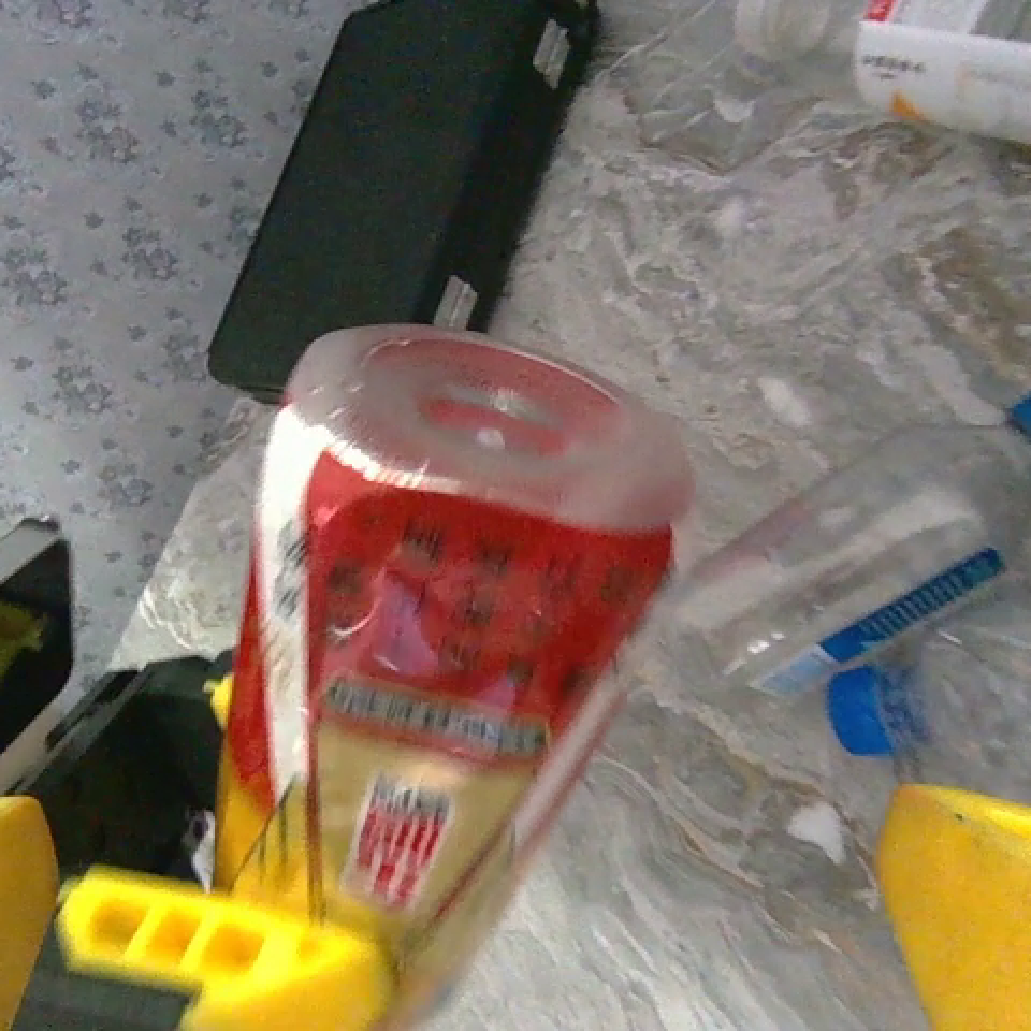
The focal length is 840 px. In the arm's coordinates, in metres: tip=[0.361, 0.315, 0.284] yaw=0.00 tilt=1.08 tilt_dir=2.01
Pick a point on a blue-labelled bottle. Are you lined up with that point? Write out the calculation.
Blue-labelled bottle: at (1017, 703)
Where the gripper would land if lowered vertically: (964, 906)
Offset right in the image ≈ 0.038 m
Offset up in the image ≈ 0.050 m
Image right, in the arm's axes = (cos(yaw), sin(yaw)) = (cos(0.00), sin(0.00)) = (1.000, 0.000)
Image up, in the arm's axes = (-sin(yaw), cos(yaw)) = (0.000, 1.000)
Move = offset right * image right + offset up * image up = 0.038 * (1.000, 0.000) + 0.050 * (0.000, 1.000) = (0.038, 0.050) m
New position = tip + move = (0.361, 0.315) + (0.038, 0.050) = (0.399, 0.365) m
Distance to move = sqrt(0.038^2 + 0.050^2) = 0.063 m
Lined up (within 0.02 m)? 0.063 >= 0.02, so no
